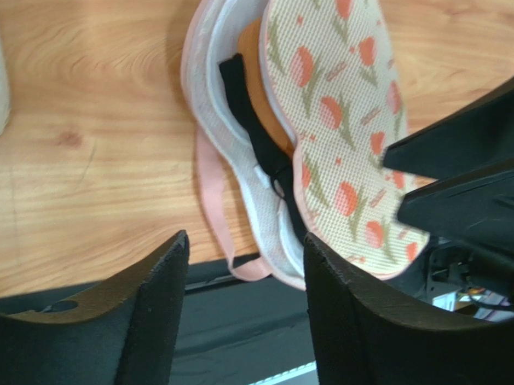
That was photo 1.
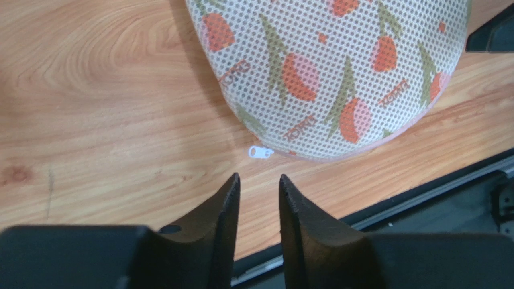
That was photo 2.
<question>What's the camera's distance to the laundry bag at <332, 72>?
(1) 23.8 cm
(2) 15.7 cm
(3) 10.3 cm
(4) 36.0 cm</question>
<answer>2</answer>
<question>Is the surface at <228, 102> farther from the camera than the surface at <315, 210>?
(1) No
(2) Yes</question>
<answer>2</answer>
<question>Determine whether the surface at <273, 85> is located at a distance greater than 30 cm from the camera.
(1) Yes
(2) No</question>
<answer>2</answer>
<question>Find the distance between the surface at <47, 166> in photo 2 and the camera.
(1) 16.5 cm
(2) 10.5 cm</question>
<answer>1</answer>
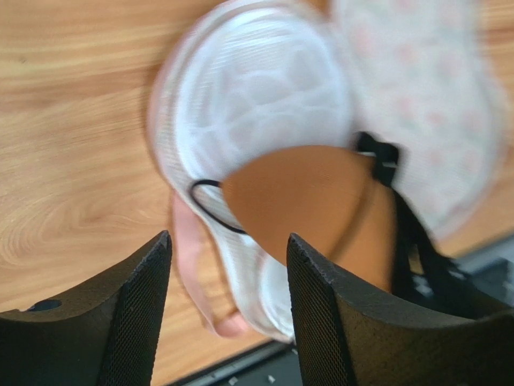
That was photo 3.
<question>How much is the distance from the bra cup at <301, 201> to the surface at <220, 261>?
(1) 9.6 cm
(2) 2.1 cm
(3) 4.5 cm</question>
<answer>1</answer>
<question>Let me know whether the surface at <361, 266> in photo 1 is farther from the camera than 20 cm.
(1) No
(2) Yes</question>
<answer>2</answer>
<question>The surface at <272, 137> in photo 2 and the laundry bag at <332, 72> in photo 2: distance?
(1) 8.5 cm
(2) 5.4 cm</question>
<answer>2</answer>
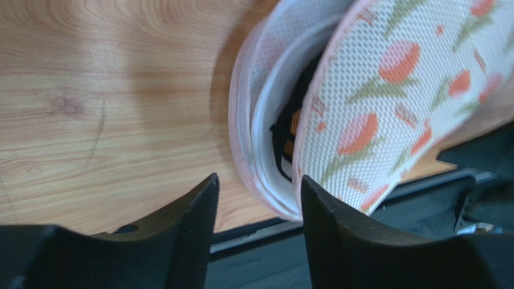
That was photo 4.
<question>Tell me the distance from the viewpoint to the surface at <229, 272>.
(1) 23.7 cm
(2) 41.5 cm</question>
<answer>1</answer>
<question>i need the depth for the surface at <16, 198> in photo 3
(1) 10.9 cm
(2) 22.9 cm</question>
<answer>2</answer>
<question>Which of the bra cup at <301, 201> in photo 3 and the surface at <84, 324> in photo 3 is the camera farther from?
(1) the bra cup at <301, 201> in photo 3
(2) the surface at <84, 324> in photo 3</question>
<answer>1</answer>
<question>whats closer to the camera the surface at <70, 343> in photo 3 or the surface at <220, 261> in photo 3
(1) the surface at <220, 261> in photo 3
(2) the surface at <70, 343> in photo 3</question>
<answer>2</answer>
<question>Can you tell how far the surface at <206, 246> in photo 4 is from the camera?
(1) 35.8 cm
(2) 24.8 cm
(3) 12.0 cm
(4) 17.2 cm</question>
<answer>3</answer>
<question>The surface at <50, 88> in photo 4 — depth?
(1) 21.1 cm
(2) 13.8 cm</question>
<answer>2</answer>
